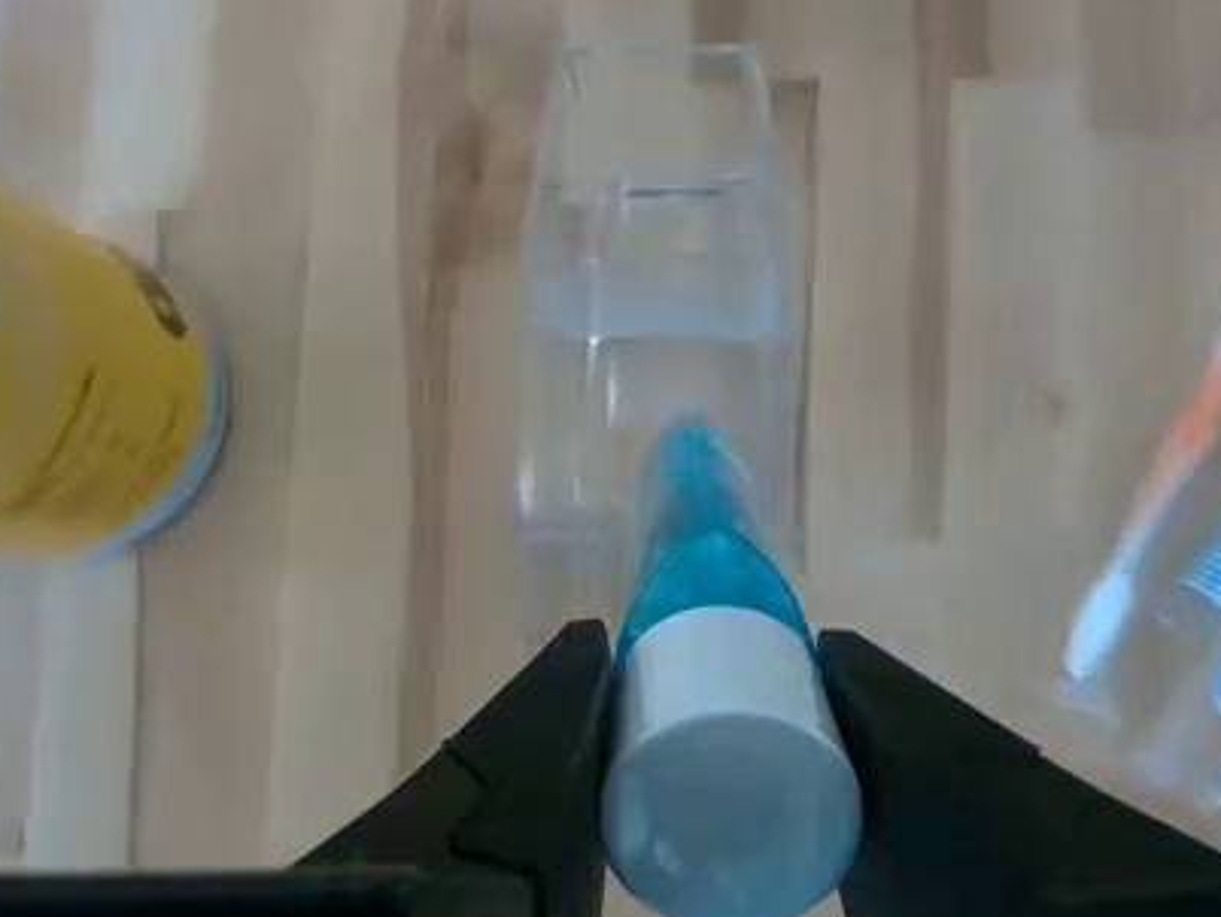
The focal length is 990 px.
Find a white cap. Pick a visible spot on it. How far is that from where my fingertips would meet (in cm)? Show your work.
Where the fingertips would meet: at (710, 671), depth: about 11.0 cm
White cap: at (727, 781), depth: about 8.0 cm
Ahead = object depth - fingertip depth = 8.0 - 11.0 = -3.0 cm
Right of the fingertips: about -0.1 cm
Down from the fingertips: about 0.4 cm
Straight-line distance = sqrt(ahead^2 + right^2 + down^2) = sqrt((-3.0)^2 + (-0.1)^2 + 0.4^2) = 3.0 cm
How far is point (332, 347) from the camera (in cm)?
33.9
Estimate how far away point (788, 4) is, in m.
0.340
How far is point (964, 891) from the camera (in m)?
0.067
